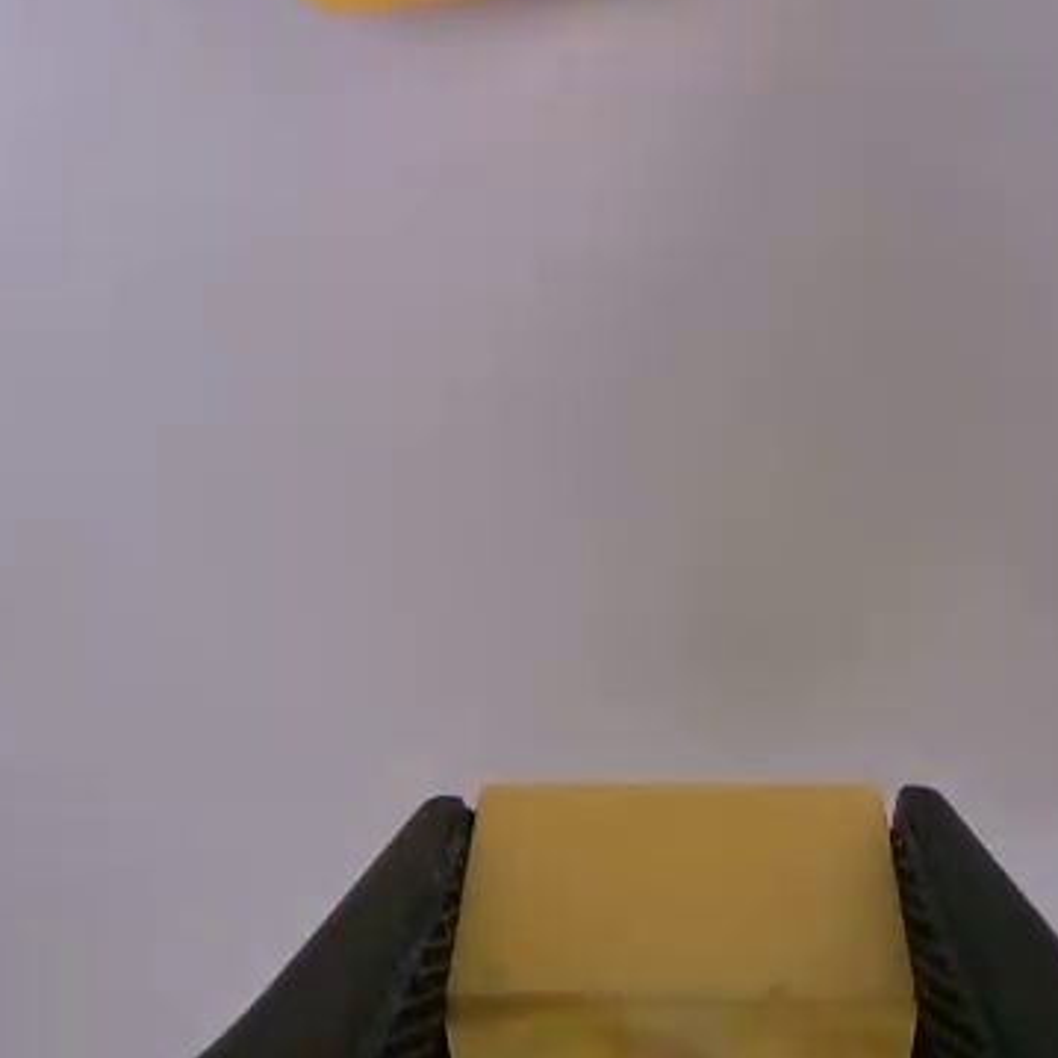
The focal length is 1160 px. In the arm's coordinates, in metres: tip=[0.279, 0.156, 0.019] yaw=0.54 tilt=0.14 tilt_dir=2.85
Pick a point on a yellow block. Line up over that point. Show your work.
Yellow block: at (676, 912)
Going straight down, the gripper lands at: (686, 861)
Offset right in the picture ≈ 0.001 m
Offset up in the picture ≈ 0.007 m, ignoring height (the point only appears below the landing spot because of the viewpoint)
Picture right, in the arm's axes = (cos(yaw), sin(yaw)) = (cos(0.54), sin(0.54)) = (0.858, 0.514)
Picture up, in the arm's axes = (-sin(yaw), cos(yaw)) = (-0.514, 0.858)
Move = offset right × picture right + offset up × picture up = 0.001 × (0.858, 0.514) + 0.007 × (-0.514, 0.858) = (-0.003, 0.007) m
Target = tip + move = (0.279, 0.156) + (-0.003, 0.007) = (0.276, 0.163) m
Distance to move = √((-0.003)² + 0.007²) = 0.008 m
Already lined up (within 0.02 m)? 0.008 < 0.02, so yes
